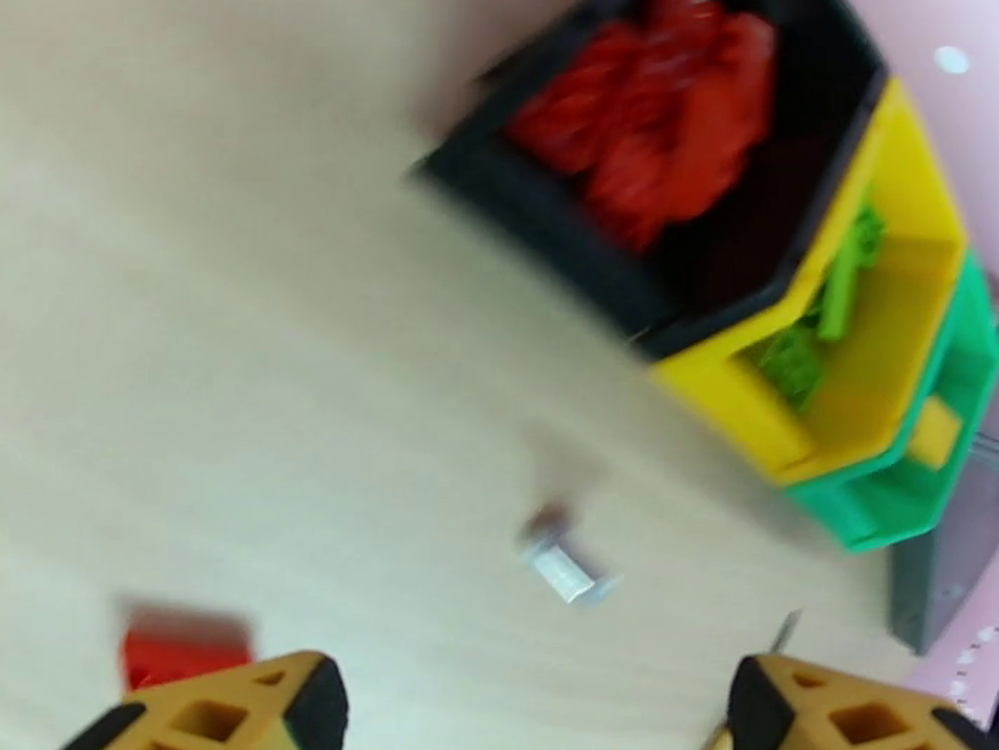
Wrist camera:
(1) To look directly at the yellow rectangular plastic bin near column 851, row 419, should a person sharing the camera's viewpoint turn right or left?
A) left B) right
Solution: B
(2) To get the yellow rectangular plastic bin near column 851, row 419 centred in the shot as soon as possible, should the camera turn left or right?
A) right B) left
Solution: A
